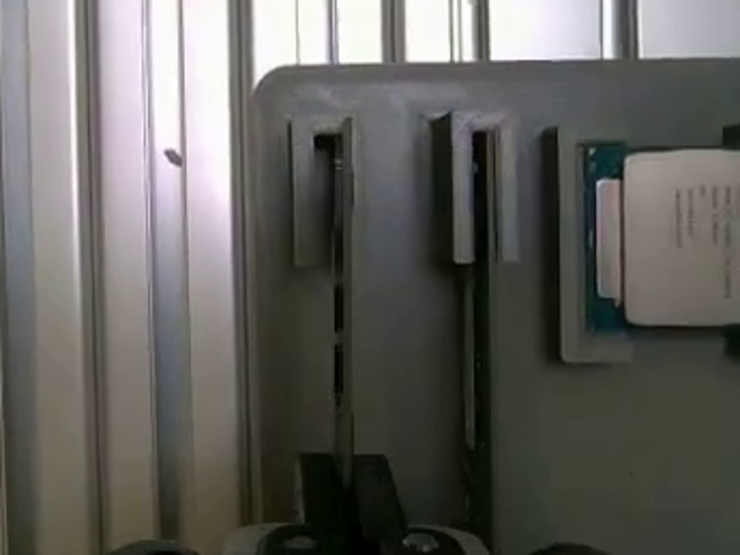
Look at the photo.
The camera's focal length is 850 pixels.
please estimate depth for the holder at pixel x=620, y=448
22.6 cm.

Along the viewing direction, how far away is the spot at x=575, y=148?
20.9 cm.

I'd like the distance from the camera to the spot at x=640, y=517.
22.8 cm.

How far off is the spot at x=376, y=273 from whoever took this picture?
21.5 cm.

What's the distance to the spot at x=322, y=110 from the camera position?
21.2 cm.

